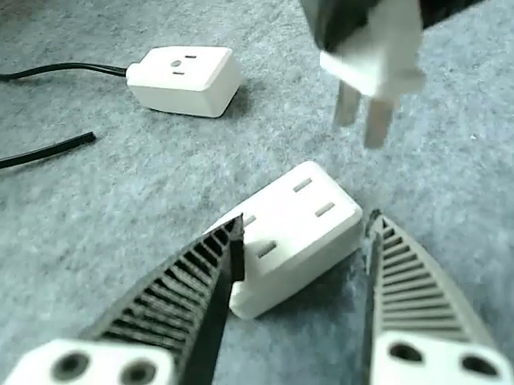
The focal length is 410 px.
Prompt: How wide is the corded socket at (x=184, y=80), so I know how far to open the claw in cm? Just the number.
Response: 3.3

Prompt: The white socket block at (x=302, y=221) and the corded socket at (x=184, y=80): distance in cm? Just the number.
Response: 9.1

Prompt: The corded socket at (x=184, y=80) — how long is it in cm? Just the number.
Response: 5.3

